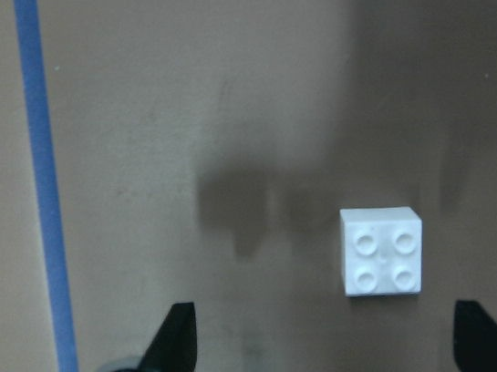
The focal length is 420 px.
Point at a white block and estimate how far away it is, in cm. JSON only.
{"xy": [381, 237], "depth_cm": 17.1}
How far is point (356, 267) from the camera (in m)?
0.173
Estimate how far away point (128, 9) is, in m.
0.172
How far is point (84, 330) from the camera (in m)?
0.196
